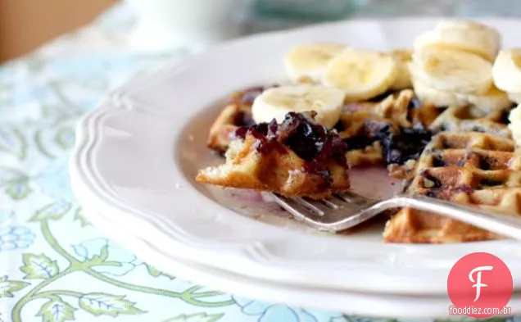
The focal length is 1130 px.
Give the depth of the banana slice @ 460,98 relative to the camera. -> 17.0 in.
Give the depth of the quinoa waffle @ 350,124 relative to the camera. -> 17.3 in.
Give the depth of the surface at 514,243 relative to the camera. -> 13.4 in.
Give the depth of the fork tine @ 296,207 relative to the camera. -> 15.0 in.
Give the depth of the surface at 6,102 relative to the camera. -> 21.1 in.
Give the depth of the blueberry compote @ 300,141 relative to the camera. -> 15.5 in.
